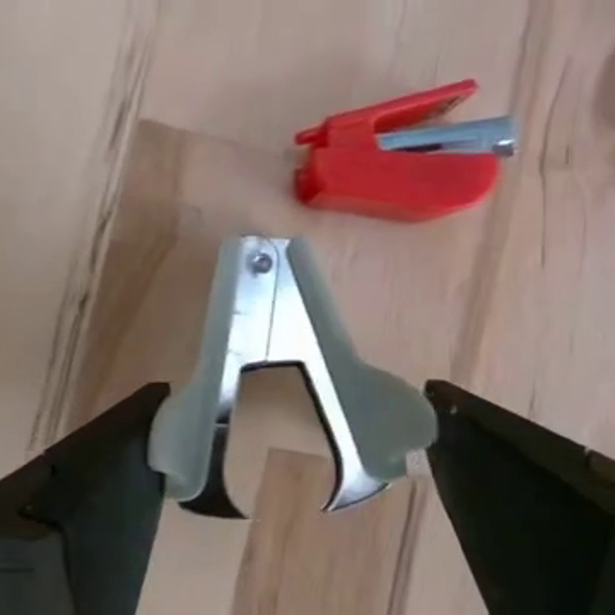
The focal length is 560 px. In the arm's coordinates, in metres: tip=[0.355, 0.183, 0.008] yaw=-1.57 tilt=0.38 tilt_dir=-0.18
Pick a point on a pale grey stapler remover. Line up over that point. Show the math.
Pale grey stapler remover: pixel (333, 359)
Spot straight below the gripper: (303, 402)
Gap right in the picture ≈ 0.003 m
Gap up in the picture ≈ 0.010 m
Picture right, in the arm's axes = (cos(yaw), sin(yaw)) = (cos(-1.57), sin(-1.57)) = (0.001, -1.000)
Picture up, in the arm's axes = (-sin(yaw), cos(yaw)) = (1.000, 0.001)
Move = gap right × picture right + gap up × picture up = 0.003 × (0.001, -1.000) + 0.010 × (1.000, 0.001) = (0.010, -0.003) m
Goal = tip + move = (0.355, 0.183) + (0.010, -0.003) = (0.365, 0.180) m
Length of the move = √(0.010² + (-0.003)²) = 0.010 m
Lined up to begin with (within 0.02 m)? 0.010 < 0.02, so yes
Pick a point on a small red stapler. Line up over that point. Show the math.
Small red stapler: pixel (397, 158)
Spot straight below the gripper: (303, 402)
Gap right in the picture ≈ 0.018 m
Gap up in the picture ≈ 0.049 m
Picture right, in the arm's axes = (cos(yaw), sin(yaw)) = (cos(-1.57), sin(-1.57)) = (0.001, -1.000)
Picture up, in the arm's axes = (-sin(yaw), cos(yaw)) = (1.000, 0.001)
Move = gap right × picture right + gap up × picture up = 0.018 × (0.001, -1.000) + 0.049 × (1.000, 0.001) = (0.049, -0.018) m
Goal = tip + move = (0.355, 0.183) + (0.049, -0.018) = (0.404, 0.165) m
Length of the move = √(0.049² + (-0.018)²) = 0.052 m
Lined up to begin with (within 0.02 m)? 0.052 ≥ 0.02, so no
